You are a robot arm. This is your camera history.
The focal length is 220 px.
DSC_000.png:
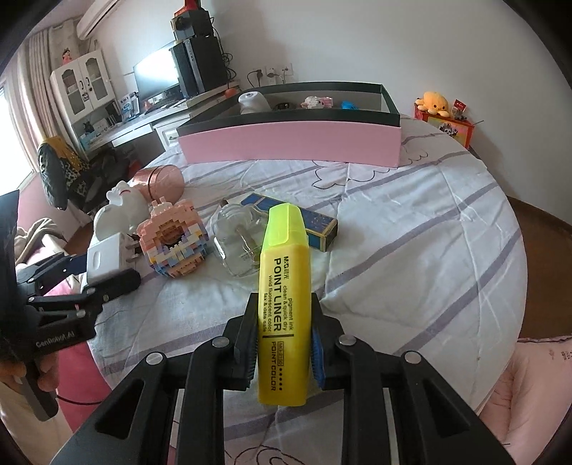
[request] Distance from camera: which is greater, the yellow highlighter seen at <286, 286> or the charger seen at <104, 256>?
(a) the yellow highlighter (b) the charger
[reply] b
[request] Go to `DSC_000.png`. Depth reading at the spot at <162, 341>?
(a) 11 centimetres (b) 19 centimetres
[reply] a
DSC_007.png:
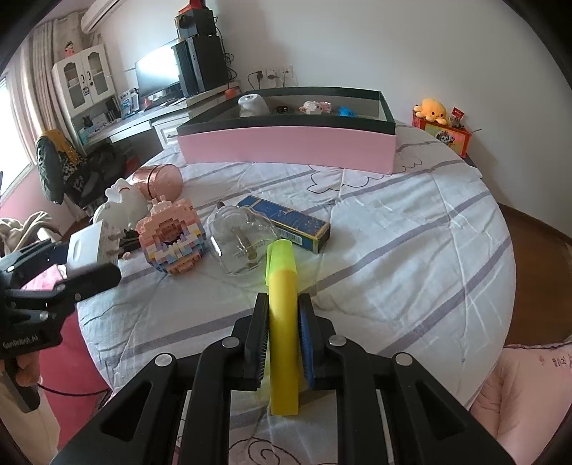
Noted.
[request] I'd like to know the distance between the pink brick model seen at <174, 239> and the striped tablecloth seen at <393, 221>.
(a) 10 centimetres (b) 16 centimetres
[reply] b
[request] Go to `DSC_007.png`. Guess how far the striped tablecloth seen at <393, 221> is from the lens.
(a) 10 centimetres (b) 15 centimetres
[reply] b
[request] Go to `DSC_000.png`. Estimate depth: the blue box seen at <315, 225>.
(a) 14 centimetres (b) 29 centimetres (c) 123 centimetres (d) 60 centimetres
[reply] a
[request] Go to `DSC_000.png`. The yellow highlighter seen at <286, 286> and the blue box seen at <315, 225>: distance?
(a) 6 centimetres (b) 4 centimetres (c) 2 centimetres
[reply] a
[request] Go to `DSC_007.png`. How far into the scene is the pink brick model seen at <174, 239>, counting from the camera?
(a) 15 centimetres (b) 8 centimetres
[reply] a
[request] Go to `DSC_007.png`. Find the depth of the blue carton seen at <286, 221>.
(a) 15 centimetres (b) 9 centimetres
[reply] a
